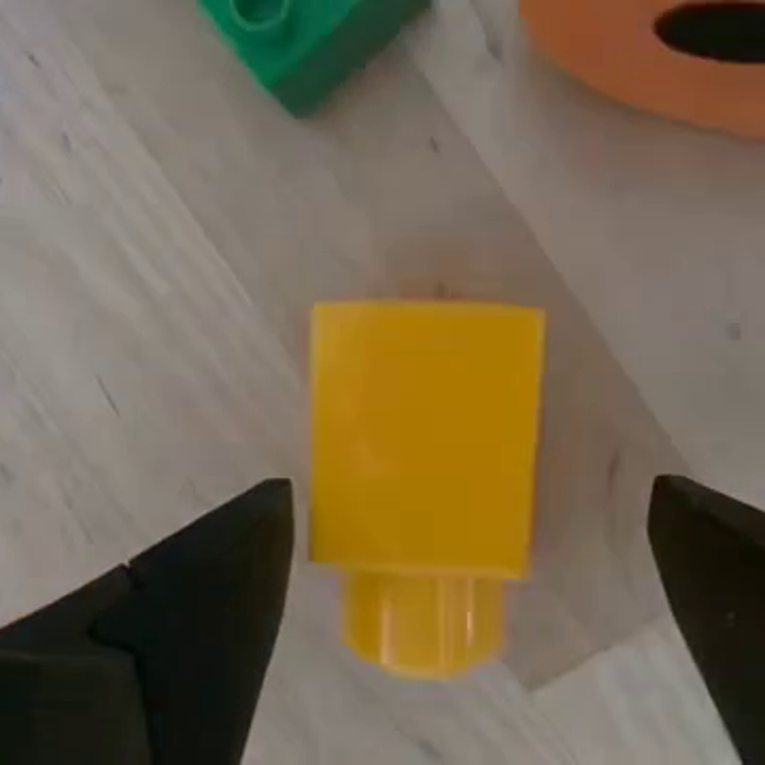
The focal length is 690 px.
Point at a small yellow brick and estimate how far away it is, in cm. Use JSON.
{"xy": [426, 460], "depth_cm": 9.6}
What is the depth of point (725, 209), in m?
0.113
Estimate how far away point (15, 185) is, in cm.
12.7
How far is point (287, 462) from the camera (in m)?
0.127
